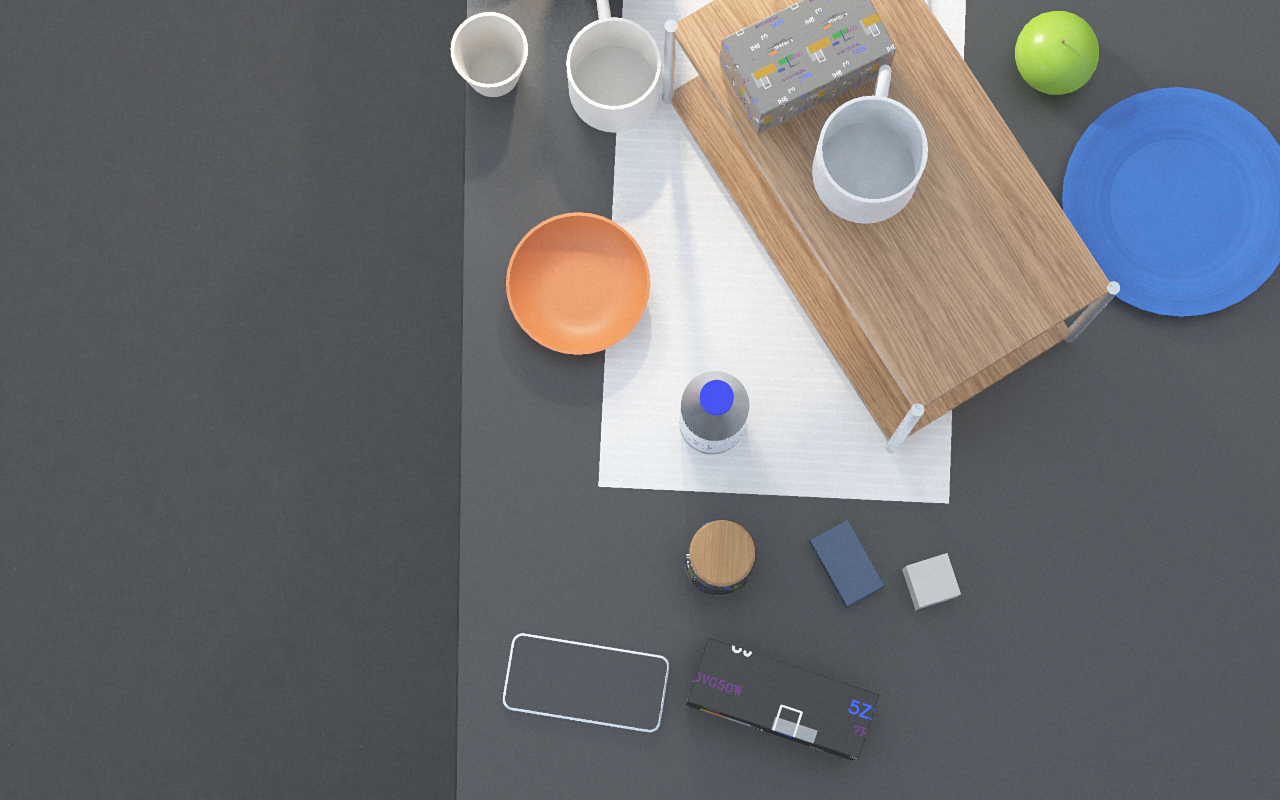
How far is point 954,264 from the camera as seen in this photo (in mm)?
2447

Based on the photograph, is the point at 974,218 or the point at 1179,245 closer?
the point at 974,218

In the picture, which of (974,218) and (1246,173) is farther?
(1246,173)

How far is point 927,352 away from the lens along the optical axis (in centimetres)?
243.6

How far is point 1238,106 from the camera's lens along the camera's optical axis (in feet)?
8.887

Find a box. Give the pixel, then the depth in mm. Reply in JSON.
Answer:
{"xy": [782, 699], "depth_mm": 2559}

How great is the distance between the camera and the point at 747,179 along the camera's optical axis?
8.854 ft

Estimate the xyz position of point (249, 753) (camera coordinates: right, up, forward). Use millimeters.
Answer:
(-448, -405, 3297)

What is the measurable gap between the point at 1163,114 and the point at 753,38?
1.669 ft

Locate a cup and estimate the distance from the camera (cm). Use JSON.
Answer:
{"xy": [489, 53], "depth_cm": 273.0}

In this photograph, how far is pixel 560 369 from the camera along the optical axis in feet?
8.829

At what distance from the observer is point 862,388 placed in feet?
8.762

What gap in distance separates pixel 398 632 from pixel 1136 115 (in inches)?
43.33

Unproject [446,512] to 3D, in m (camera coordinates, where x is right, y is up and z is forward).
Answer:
(-0.225, -0.131, 3.336)

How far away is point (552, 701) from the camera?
2639 mm

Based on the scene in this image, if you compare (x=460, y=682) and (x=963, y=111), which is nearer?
(x=963, y=111)

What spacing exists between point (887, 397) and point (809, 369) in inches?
3.10

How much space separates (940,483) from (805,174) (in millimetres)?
374

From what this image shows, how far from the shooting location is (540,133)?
2.723m
